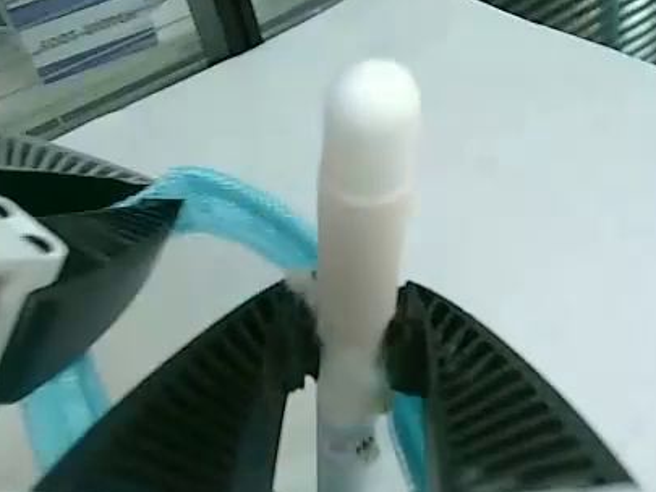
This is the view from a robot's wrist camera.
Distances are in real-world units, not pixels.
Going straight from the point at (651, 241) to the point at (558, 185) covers 70 millimetres.
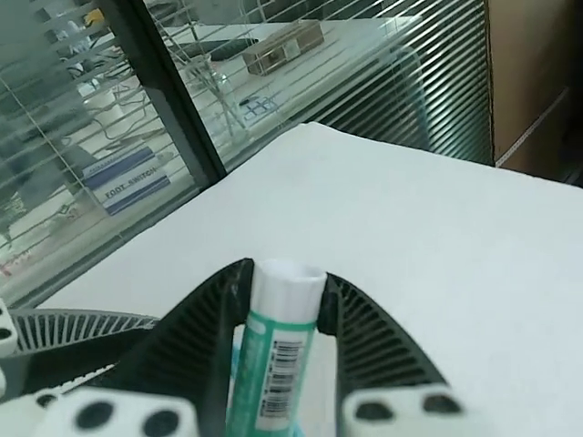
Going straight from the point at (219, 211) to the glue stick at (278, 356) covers 431 millimetres.
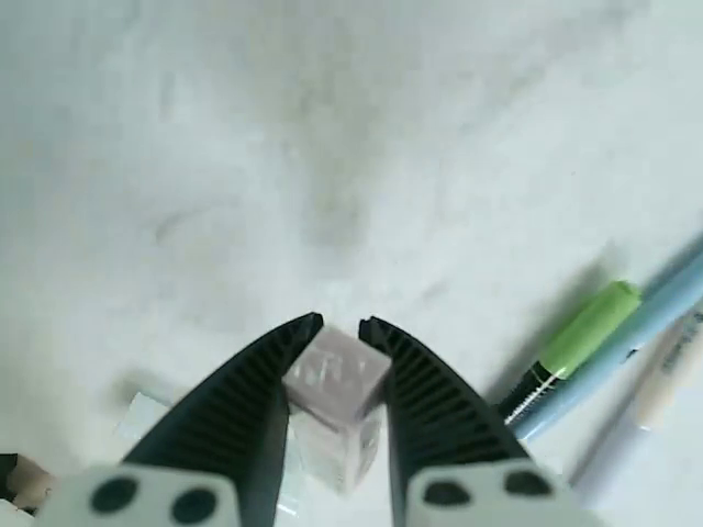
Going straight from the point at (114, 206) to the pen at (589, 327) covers 170 millimetres.
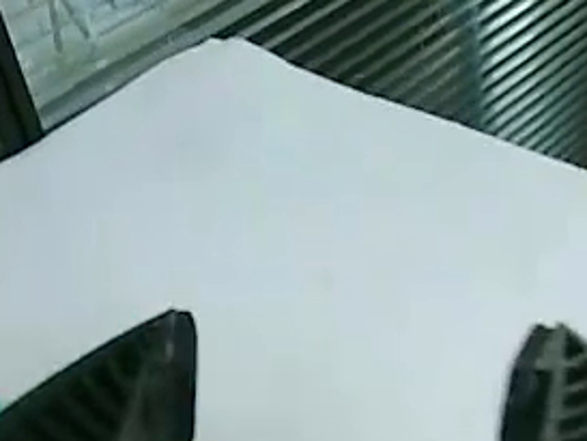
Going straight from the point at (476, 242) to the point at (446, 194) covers 47 millimetres.
